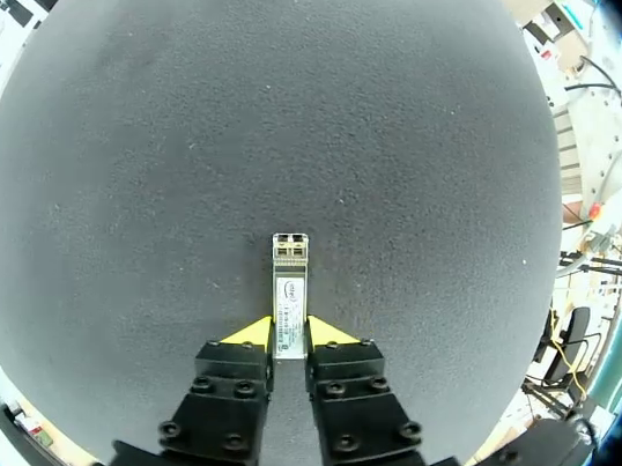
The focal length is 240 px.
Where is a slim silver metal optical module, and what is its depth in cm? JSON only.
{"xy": [289, 245], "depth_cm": 10.2}
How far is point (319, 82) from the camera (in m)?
0.104
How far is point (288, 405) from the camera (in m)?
0.101
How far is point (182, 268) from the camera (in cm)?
10.2
